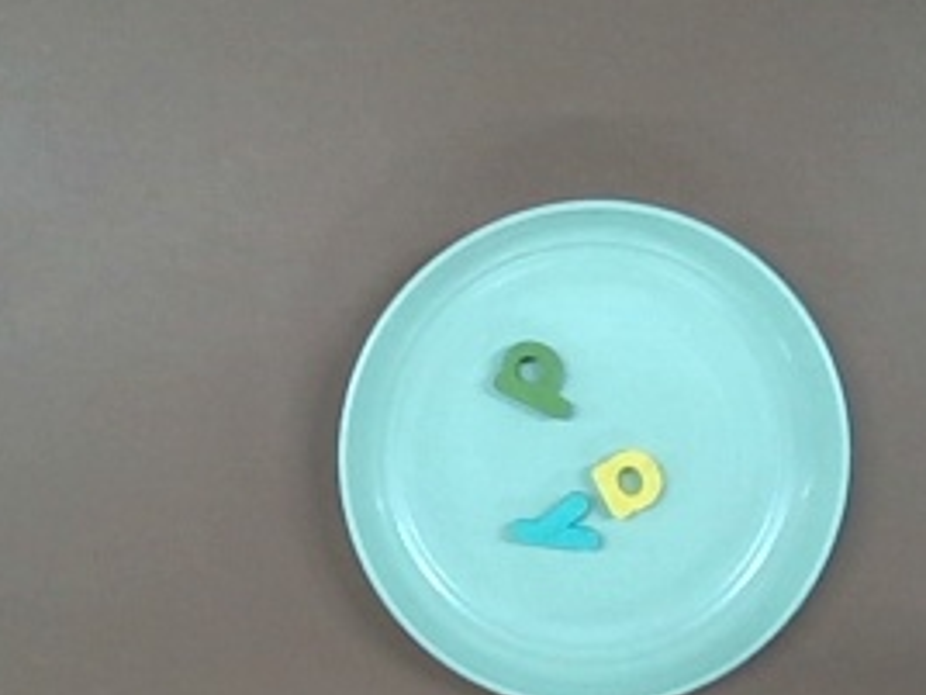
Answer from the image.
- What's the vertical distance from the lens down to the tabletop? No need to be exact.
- 54 centimetres
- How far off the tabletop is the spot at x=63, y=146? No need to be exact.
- 0 centimetres
